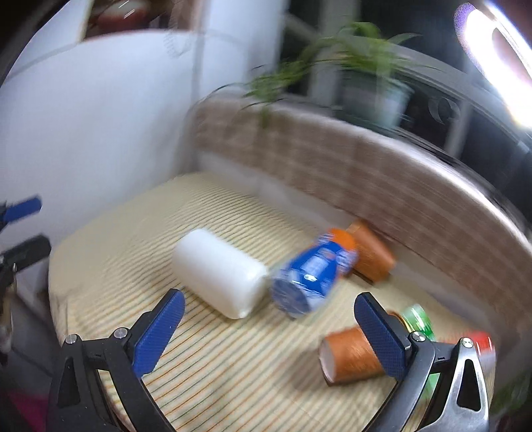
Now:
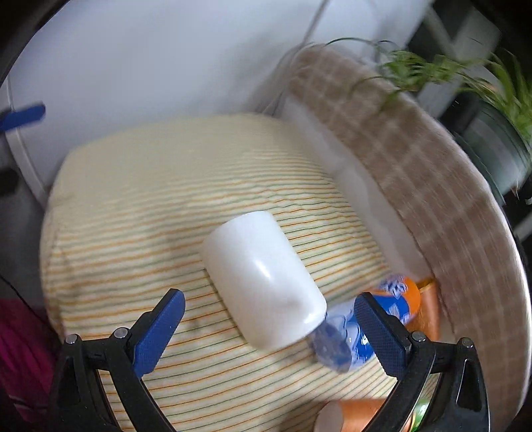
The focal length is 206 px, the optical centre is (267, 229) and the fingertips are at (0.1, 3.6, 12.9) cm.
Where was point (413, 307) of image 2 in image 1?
[348, 246]
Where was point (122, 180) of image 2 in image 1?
[103, 256]
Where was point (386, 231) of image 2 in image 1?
[308, 210]
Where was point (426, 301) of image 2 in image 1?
[362, 238]
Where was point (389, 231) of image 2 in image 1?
[310, 208]
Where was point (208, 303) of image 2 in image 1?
[192, 308]
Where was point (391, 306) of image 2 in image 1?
[321, 250]
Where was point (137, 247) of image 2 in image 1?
[130, 293]
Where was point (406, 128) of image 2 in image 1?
[283, 130]
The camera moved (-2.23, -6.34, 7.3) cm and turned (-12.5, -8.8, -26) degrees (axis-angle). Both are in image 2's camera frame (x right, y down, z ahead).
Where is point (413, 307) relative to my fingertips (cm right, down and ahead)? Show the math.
Match in image 1: (348, 246)
Lens distortion: too large to triangulate
Depth by eye ~ 17.1 cm
Right of the camera ~ 16.0 cm
Down from the camera ~ 8.6 cm
From the fingertips = (right, down, depth) - fingertips = (16.0, 8.6, 17.1) - (0.1, 3.6, 12.9) = (15.9, 5.0, 4.2) cm
Would closing now pinch that exact spot? no
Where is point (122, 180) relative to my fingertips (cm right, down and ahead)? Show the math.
Match in image 1: (103, 256)
Lens distortion: too large to triangulate
Depth by eye ~ 20.6 cm
Right of the camera ~ -18.3 cm
Down from the camera ~ -6.1 cm
From the fingertips = (right, down, depth) - fingertips = (-18.3, -6.1, 20.6) - (0.1, 3.6, 12.9) = (-18.4, -9.7, 7.7) cm
Would closing now pinch that exact spot? no
